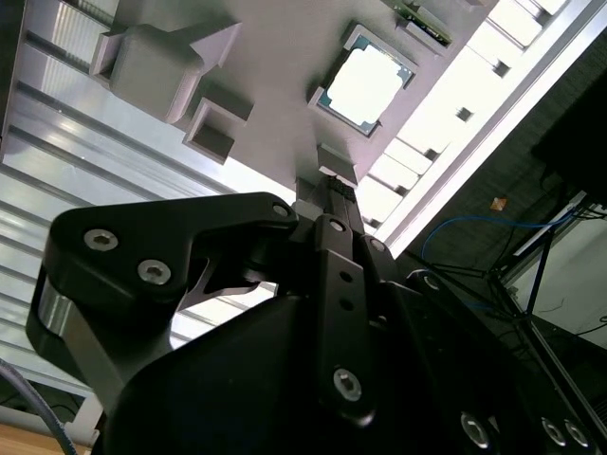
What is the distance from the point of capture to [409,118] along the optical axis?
293mm

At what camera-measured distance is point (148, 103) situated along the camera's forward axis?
149mm

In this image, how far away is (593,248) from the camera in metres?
1.217

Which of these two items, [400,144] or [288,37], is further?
[400,144]

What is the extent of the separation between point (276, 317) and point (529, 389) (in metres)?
0.061

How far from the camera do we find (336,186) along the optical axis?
192 mm

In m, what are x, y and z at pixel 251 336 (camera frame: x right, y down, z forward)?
(-0.010, 0.022, 0.075)

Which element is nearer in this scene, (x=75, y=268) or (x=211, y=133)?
(x=75, y=268)

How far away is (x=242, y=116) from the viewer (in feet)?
0.857

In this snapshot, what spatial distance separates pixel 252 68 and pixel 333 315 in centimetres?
23.8

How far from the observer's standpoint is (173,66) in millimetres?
142

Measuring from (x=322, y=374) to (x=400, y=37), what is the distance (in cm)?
26.0

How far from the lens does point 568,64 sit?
0.275m

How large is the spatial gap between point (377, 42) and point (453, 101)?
0.082 m

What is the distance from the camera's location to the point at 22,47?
26.4 centimetres

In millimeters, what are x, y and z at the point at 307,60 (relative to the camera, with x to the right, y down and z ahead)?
(4, -120, 271)

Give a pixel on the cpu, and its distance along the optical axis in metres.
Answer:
(369,85), 0.266 metres

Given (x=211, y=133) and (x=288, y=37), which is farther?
(x=211, y=133)
